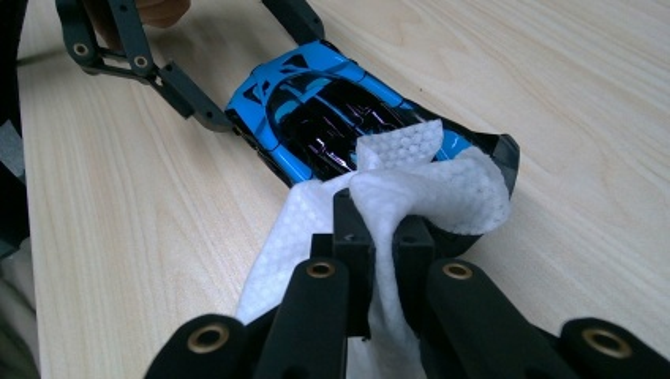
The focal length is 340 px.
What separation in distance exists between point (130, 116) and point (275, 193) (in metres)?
0.127

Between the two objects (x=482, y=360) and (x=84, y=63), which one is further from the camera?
(x=84, y=63)

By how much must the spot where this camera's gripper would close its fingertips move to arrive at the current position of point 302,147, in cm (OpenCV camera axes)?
(-2.3, -2.5, 4.1)

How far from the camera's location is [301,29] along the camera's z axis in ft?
0.631

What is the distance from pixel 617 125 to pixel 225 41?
23.7 centimetres

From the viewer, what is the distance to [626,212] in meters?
0.134

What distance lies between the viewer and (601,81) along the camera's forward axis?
0.167m

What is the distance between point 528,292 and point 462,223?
55 millimetres

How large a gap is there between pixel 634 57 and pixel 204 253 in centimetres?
23.1

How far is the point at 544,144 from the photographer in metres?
0.156

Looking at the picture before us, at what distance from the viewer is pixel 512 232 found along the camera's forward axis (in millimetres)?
139

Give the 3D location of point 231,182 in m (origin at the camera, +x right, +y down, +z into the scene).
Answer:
(-0.054, -0.004, 0.179)

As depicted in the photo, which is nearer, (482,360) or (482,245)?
(482,360)

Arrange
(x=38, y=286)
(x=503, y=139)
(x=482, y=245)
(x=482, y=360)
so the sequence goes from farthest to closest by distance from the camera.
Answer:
1. (x=38, y=286)
2. (x=482, y=245)
3. (x=503, y=139)
4. (x=482, y=360)

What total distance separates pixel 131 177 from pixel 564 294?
21.6 centimetres

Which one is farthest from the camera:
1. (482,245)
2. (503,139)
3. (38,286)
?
(38,286)

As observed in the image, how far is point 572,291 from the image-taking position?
0.124 metres

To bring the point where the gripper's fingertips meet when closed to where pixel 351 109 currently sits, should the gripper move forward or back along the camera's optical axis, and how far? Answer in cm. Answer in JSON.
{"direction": "forward", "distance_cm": 4.3}

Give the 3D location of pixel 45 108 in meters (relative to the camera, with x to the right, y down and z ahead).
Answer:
(-0.208, -0.059, 0.245)

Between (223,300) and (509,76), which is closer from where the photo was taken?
(223,300)

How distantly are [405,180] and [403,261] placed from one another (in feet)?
0.078

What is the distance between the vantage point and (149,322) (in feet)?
0.487

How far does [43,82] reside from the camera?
26.3 cm

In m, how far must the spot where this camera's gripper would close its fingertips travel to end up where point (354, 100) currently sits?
0.065

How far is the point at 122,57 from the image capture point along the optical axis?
157mm

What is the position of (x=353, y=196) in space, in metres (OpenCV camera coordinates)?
(0.005, 0.002, 0.092)

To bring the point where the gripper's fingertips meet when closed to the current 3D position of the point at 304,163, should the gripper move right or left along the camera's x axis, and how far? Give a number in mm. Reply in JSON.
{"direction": "left", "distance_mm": 22}
